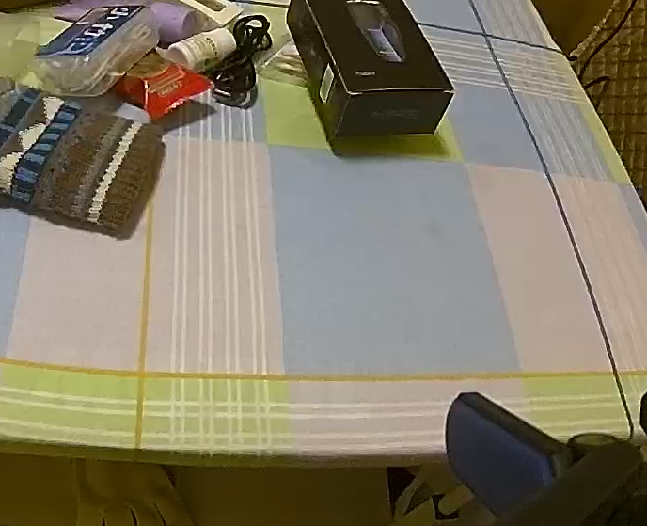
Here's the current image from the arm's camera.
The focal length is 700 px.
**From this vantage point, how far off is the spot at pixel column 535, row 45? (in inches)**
25.4 in.

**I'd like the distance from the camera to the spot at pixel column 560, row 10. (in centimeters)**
147.8 cm.

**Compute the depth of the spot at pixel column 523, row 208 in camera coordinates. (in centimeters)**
50.0 cm.

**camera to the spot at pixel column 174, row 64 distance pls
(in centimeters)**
46.2 cm.

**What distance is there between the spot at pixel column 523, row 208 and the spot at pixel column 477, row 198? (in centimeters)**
3.8 cm.

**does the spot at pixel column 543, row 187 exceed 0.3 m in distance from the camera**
Yes.

